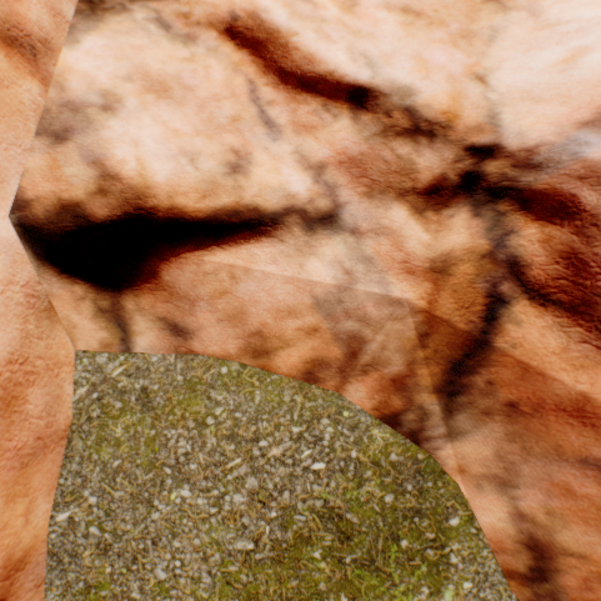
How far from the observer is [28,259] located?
267 centimetres

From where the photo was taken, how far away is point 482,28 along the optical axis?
11.1ft

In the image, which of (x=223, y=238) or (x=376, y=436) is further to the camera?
(x=376, y=436)

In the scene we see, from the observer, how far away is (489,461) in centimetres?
298

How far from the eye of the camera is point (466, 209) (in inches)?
116

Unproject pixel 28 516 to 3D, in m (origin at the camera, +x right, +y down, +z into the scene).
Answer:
(-1.74, 1.37, 2.51)

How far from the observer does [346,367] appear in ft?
10.0

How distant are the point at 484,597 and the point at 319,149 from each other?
3.52m

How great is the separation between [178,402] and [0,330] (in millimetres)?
1249

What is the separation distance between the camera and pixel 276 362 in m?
3.02

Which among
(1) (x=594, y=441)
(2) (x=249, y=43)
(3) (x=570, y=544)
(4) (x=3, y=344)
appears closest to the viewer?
(4) (x=3, y=344)

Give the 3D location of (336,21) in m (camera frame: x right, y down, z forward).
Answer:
(0.32, -2.55, 3.51)

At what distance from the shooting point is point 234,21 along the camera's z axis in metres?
3.59

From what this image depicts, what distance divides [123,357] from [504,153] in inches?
126

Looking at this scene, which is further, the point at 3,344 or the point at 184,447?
the point at 184,447

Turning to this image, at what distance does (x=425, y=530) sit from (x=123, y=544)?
2.09 metres

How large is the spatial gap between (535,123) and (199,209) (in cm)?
253

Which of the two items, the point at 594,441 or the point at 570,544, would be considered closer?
the point at 594,441

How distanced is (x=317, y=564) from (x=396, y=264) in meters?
2.14

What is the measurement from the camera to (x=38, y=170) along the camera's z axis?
2757 mm

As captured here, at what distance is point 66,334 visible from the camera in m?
2.88

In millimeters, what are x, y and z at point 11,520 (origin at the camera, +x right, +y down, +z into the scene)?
(-1775, 1340, 2407)

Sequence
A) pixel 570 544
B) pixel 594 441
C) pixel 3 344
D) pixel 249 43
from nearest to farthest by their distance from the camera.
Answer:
1. pixel 3 344
2. pixel 594 441
3. pixel 570 544
4. pixel 249 43
